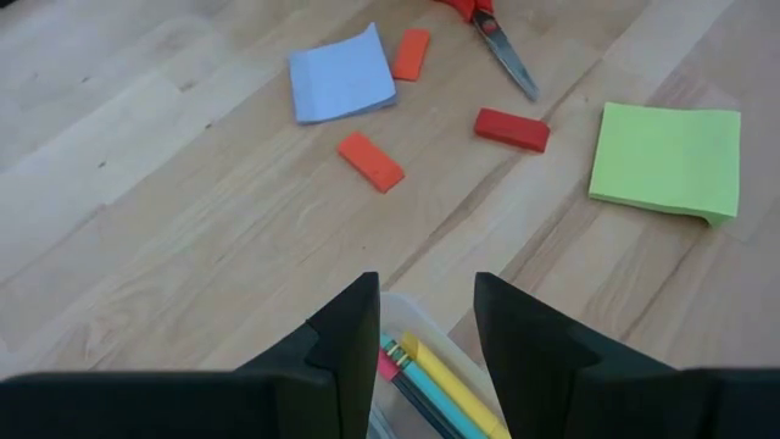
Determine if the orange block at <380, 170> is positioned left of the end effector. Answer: yes
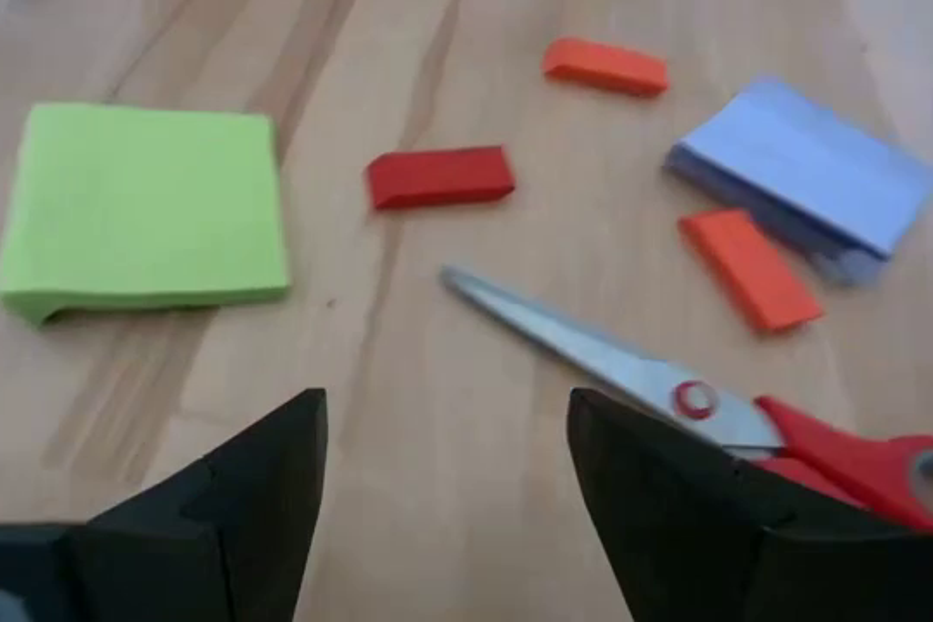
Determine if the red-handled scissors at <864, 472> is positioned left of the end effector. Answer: no
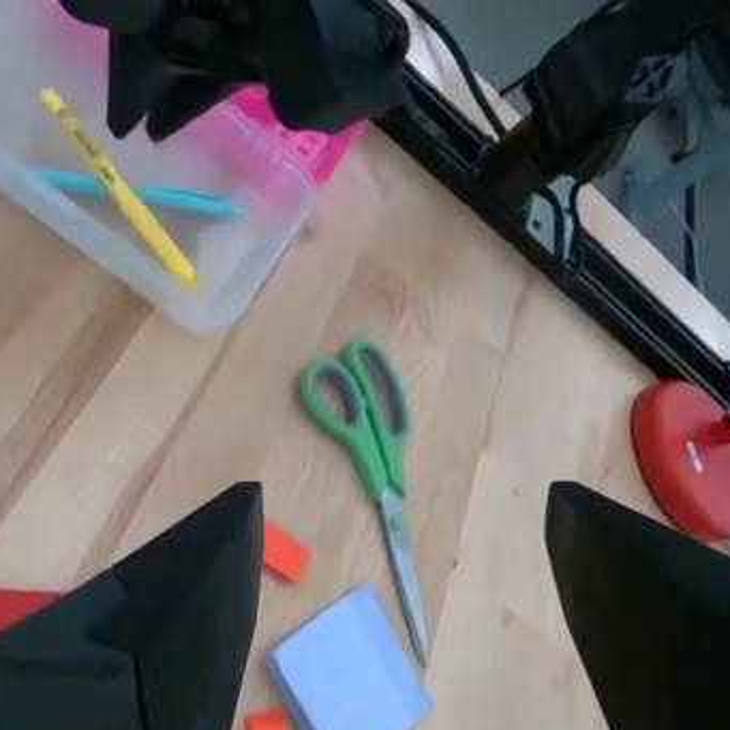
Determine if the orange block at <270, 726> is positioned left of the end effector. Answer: yes
